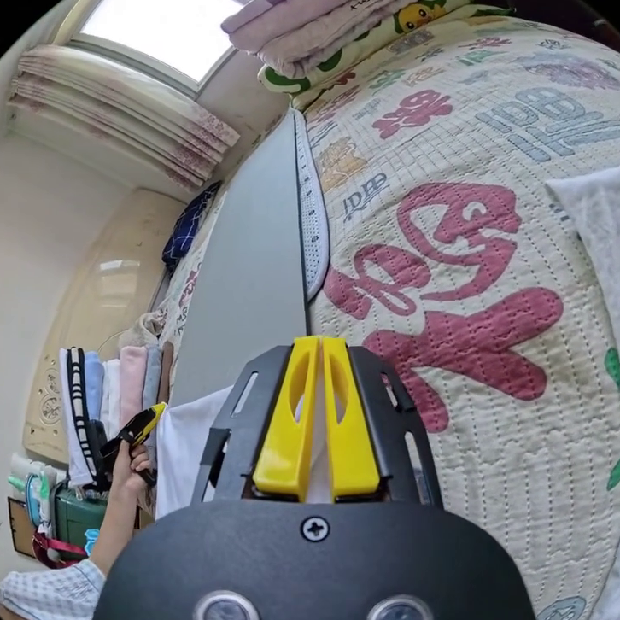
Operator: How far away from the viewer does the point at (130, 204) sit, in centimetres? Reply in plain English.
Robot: The range from the camera to the point at (130, 204) is 225.9 cm.
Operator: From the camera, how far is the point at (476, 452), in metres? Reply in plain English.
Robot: From where the picture was taken, the point at (476, 452) is about 0.159 m away.
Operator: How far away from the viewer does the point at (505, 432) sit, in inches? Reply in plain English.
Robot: The point at (505, 432) lies at roughly 5.9 in from the camera.
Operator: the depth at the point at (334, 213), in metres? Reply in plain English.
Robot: Seen from the camera, the point at (334, 213) lies at a depth of 0.469 m.
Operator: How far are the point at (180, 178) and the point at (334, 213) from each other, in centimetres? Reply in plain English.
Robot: The point at (180, 178) and the point at (334, 213) are 274.5 cm apart.
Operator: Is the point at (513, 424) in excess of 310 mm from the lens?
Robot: No
